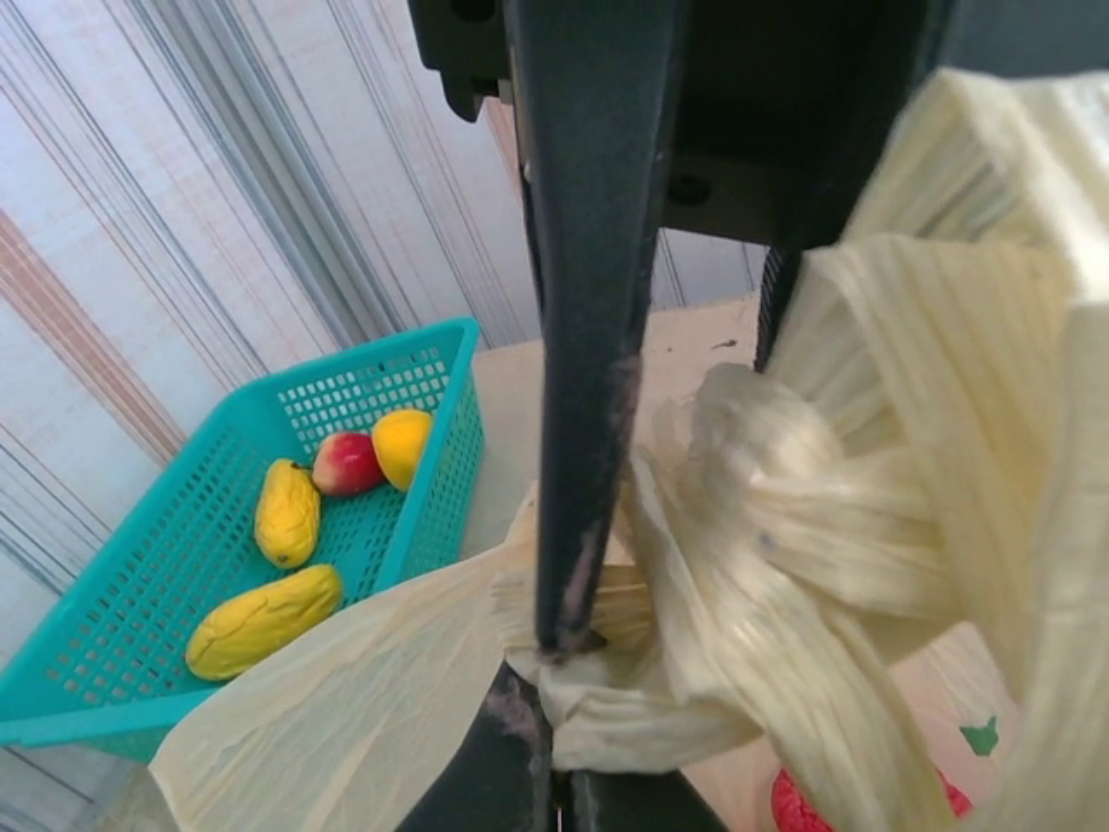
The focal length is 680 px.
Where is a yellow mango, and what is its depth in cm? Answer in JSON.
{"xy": [252, 624], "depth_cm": 45.0}
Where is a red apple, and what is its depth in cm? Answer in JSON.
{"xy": [349, 468], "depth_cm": 57.9}
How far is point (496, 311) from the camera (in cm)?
79.1
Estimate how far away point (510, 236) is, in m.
0.732
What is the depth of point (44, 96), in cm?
51.6
